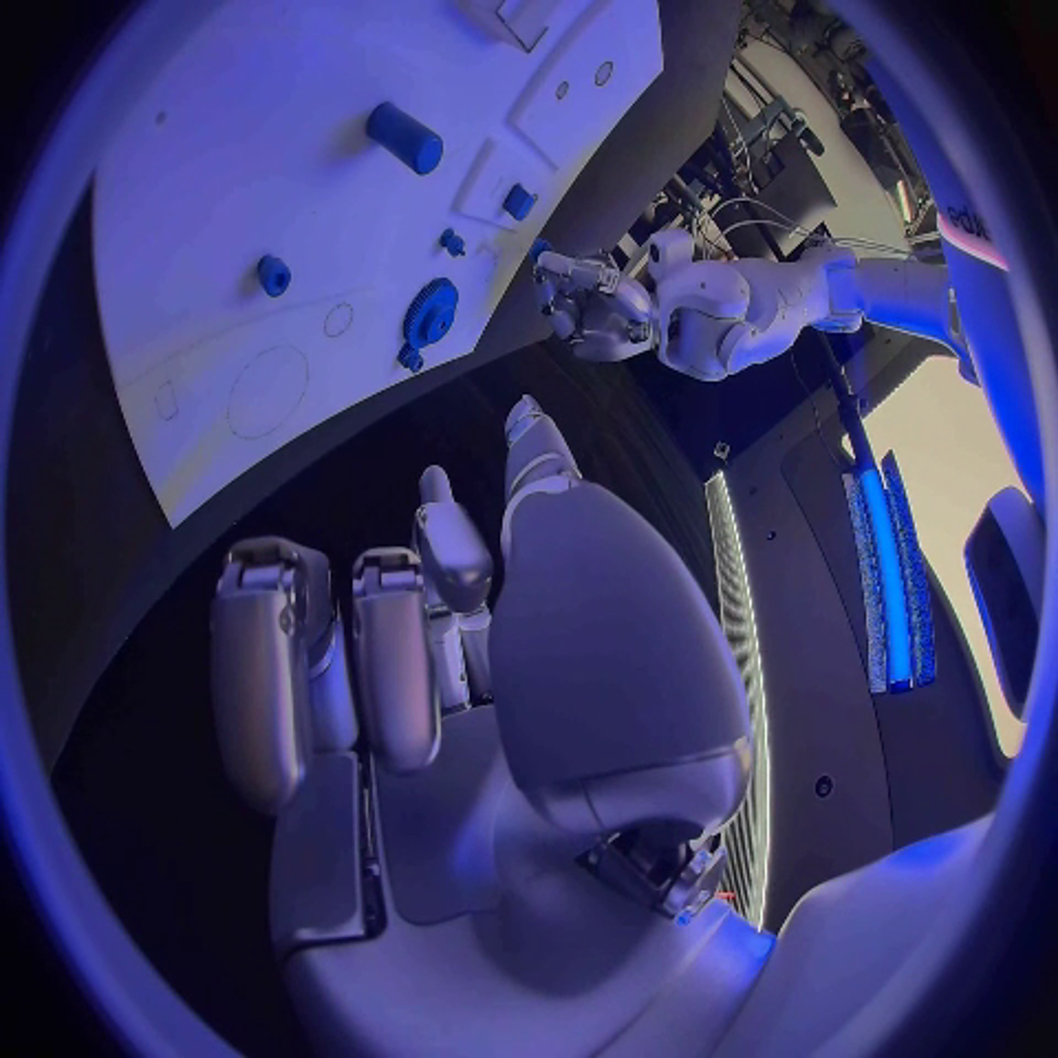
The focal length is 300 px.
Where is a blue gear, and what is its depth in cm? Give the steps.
Location: (430, 314)
Opposite edges: (405, 365), (448, 280)
Apparent size = √((448 − 405)² + (365 − 280)²) = 95 px
Physical size ≈ 7.7 cm
Depth = focal length × physical size / apparent size = 300 × 7.7 / 95 = 24.3 cm
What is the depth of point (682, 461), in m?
2.373
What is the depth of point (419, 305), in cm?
22.1
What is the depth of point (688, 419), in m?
2.355
